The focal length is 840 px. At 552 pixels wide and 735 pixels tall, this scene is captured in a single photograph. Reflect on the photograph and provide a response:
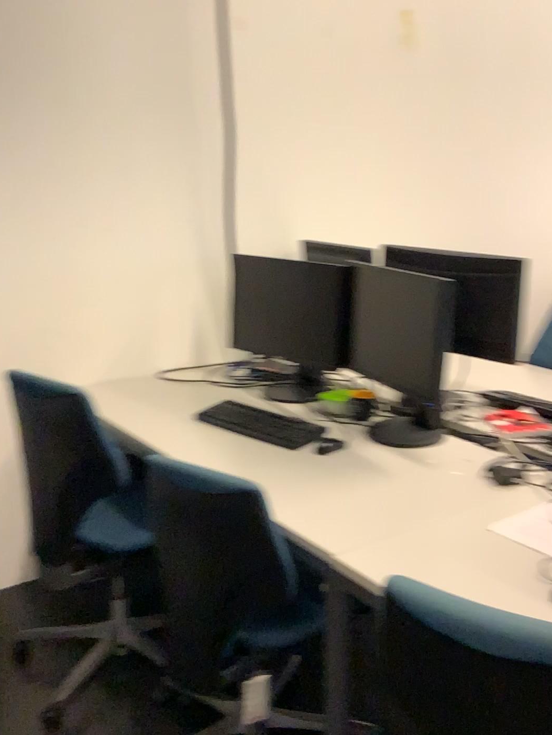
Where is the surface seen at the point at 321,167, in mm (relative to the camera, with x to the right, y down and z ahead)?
(199, -863, 3596)

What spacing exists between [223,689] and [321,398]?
102 cm

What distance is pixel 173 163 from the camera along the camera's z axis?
10.5 feet

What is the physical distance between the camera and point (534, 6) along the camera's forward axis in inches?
162

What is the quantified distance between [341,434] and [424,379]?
0.33 meters

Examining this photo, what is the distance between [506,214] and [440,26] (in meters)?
1.03

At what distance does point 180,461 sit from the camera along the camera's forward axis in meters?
2.37

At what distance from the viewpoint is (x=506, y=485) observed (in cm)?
223

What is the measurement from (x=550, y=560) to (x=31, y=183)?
2.09 m

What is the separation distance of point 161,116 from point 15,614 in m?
1.88

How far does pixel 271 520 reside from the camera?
202 cm

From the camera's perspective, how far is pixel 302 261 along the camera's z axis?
10.0 feet

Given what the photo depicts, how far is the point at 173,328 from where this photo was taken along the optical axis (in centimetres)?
335

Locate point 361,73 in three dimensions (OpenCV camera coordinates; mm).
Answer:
(368, -1270, 3592)

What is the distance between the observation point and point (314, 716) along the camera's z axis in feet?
7.68

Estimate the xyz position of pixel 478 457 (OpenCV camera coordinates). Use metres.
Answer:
(0.59, 0.26, 2.42)

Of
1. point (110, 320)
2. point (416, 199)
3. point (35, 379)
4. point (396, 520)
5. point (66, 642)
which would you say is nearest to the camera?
point (396, 520)

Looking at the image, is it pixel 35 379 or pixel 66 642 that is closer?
pixel 35 379

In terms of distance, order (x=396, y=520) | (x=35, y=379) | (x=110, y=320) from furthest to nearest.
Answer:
(x=110, y=320)
(x=35, y=379)
(x=396, y=520)

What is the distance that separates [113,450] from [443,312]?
3.34 ft

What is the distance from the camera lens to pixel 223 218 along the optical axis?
337 cm

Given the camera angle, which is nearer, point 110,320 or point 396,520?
point 396,520

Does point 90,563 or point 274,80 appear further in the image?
point 274,80
